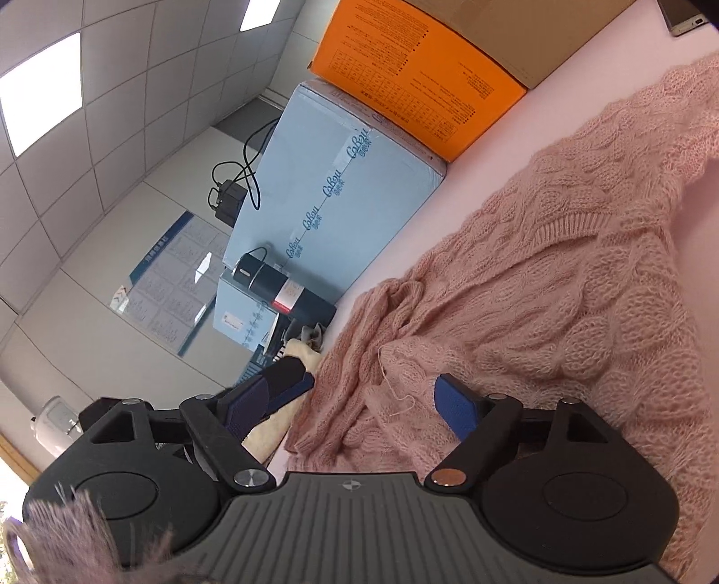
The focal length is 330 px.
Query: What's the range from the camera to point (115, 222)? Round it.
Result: About 2.4 meters.
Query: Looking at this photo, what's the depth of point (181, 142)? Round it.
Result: It's about 3.0 meters away.
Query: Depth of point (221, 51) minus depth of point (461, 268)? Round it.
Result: Roughly 2.2 meters farther from the camera.
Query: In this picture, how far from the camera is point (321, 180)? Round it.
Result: It's roughly 0.6 meters from the lens.
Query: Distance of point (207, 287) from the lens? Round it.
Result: About 2.7 meters.
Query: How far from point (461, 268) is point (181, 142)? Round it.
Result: Close to 3.7 meters.
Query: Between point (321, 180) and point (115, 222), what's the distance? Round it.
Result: Approximately 2.8 meters.
